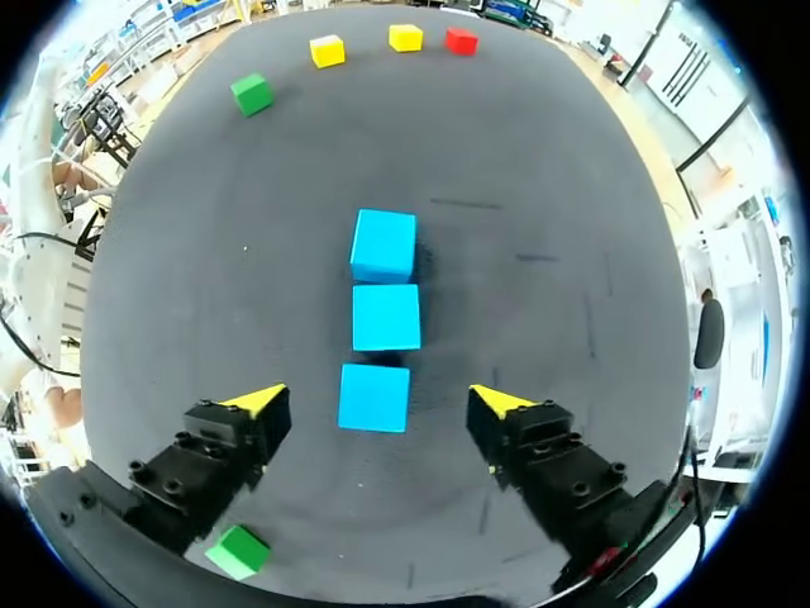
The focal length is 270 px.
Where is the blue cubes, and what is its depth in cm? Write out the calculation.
Position in the image: (382, 318)
Opposite edges: (353, 319), (420, 316)
Apparent size = sqrt((420 - 353)**2 + (319 - 316)**2) = 67 px
Real size ~ 3.0 cm
Distance from the camera = focal length * real size / apparent size = 270 * 3.0 / 67 = 12.1 cm
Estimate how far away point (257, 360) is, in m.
0.140
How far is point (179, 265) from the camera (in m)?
0.152
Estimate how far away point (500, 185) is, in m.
0.172
